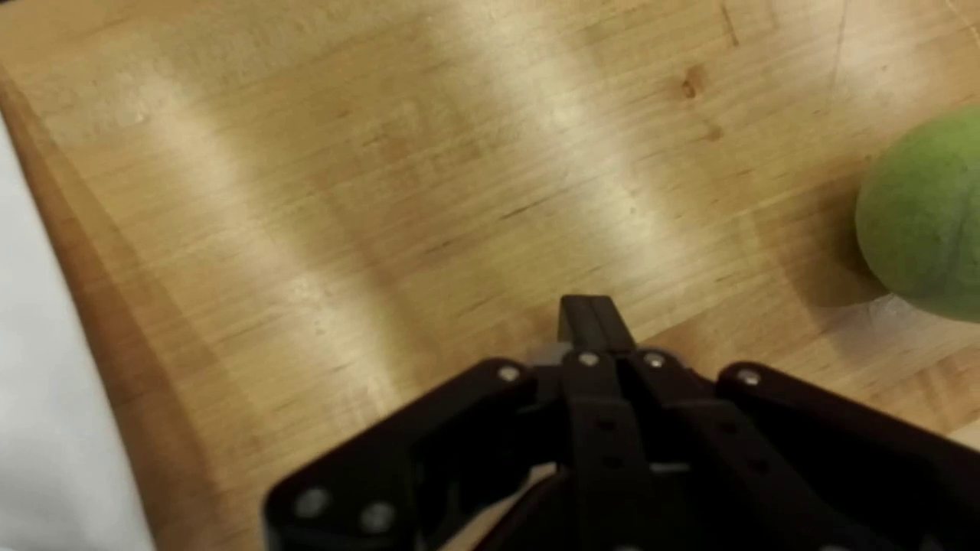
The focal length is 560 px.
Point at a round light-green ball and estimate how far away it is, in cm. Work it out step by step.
Position in the image: (930, 218)
Opposite edges: (917, 126), (917, 307)
Size in pixels = 307 - 126 = 181 px
Actual size ≈ 5.5 cm
Depth = focal length · actual size / size in pixels = 560 · 5.5 / 181 = 17.0 cm
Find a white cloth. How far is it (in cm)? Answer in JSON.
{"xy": [53, 399], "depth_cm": 15.4}
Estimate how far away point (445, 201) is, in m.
0.19
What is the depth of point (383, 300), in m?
0.19
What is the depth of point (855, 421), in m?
0.11
